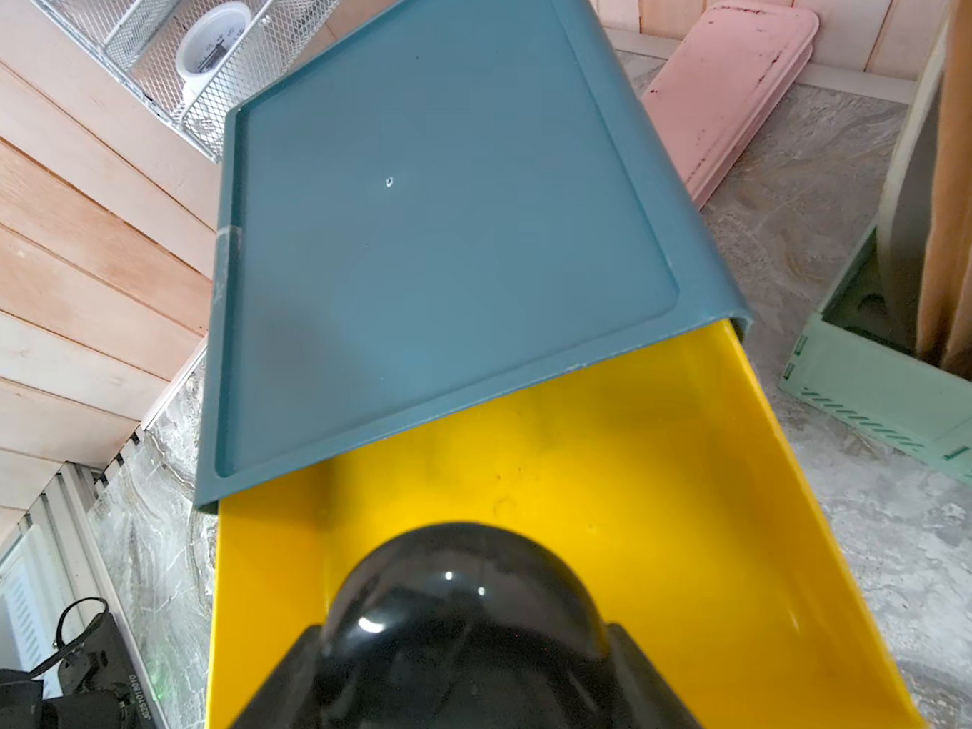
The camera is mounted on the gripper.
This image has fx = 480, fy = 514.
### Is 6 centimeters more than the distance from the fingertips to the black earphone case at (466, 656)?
Yes.

